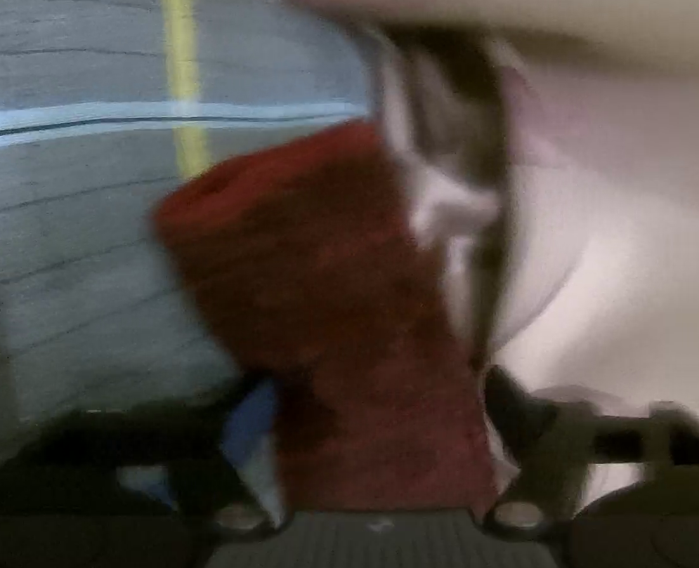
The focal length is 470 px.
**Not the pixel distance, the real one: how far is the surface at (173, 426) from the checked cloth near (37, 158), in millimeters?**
Best guess: 63 millimeters.

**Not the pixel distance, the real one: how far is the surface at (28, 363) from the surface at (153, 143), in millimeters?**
Best guess: 62 millimeters.

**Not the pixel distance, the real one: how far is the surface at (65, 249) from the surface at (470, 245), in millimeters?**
Best guess: 172 millimeters.

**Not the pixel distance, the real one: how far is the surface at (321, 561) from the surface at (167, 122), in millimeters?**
Best guess: 108 millimeters.

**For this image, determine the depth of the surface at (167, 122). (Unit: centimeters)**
Somewhere near 11.3 centimeters.

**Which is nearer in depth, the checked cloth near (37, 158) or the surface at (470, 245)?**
Going with the checked cloth near (37, 158).

